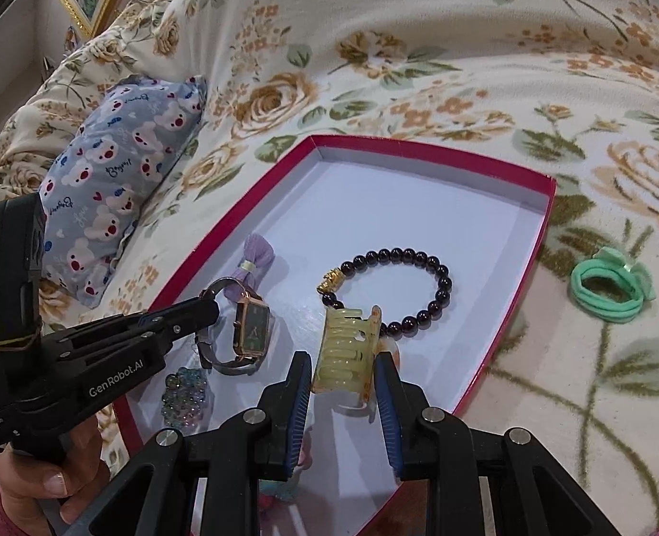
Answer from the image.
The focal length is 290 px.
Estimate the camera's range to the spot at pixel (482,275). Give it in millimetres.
142 mm.
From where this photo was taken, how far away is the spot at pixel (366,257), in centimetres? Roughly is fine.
18 cm.
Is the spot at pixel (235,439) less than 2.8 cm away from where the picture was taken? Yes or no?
No.
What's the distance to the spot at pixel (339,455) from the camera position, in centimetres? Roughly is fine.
12 cm.
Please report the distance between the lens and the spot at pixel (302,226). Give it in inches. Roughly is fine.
9 in.
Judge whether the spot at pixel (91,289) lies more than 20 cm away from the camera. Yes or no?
Yes.
